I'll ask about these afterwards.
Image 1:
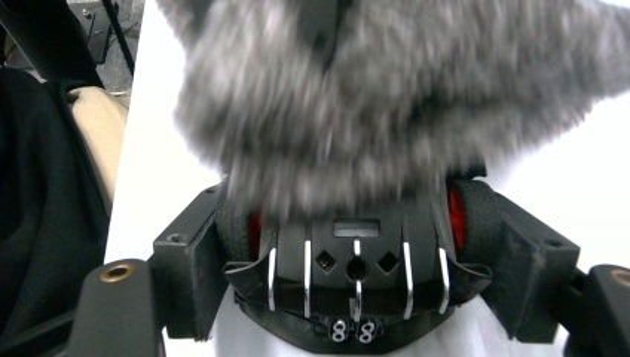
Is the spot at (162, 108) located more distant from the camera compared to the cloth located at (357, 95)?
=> Yes
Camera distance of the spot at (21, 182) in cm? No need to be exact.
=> Roughly 19 cm
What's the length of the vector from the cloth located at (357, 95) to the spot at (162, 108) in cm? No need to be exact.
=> Roughly 9 cm
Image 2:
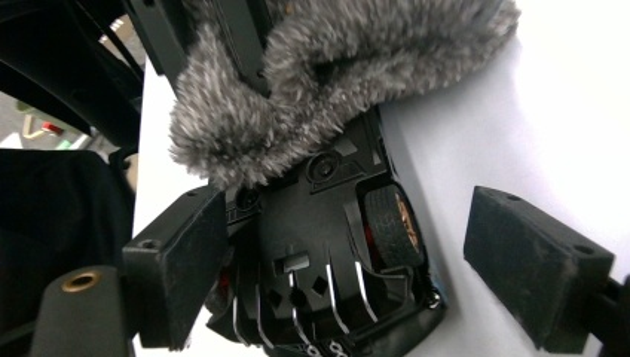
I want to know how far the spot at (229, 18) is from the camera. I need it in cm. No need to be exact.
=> Roughly 9 cm
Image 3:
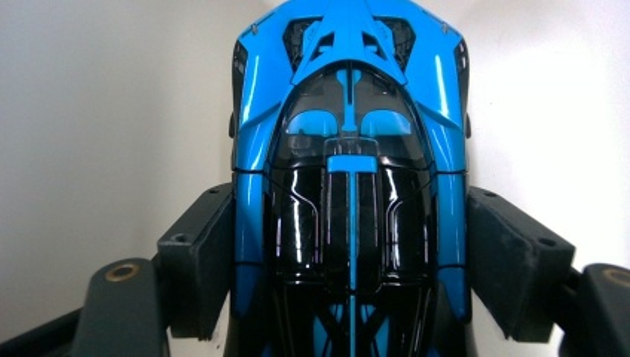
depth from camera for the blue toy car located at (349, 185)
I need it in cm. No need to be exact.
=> Roughly 7 cm
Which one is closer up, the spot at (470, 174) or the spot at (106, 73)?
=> The spot at (470, 174)
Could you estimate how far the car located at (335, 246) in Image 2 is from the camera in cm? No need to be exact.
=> Roughly 8 cm
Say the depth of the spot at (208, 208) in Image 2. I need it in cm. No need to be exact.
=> Roughly 7 cm
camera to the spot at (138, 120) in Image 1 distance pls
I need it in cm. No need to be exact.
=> Roughly 13 cm
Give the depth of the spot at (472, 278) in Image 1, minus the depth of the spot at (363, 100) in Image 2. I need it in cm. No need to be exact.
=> -3 cm
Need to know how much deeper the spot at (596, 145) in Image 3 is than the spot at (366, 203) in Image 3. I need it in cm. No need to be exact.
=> Roughly 9 cm
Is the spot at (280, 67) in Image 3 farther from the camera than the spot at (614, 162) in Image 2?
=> No
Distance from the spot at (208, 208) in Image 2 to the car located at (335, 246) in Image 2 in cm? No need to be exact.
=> Roughly 3 cm
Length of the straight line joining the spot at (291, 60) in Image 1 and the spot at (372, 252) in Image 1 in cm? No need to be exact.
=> Roughly 4 cm
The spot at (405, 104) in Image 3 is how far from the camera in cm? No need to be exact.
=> Roughly 7 cm
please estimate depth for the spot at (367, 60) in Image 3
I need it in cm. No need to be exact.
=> Roughly 7 cm
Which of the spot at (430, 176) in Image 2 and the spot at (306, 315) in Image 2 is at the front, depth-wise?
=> The spot at (306, 315) in Image 2
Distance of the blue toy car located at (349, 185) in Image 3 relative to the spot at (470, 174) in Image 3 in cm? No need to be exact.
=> Roughly 12 cm
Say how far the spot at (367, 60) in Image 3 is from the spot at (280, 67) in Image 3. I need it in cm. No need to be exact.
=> Roughly 2 cm
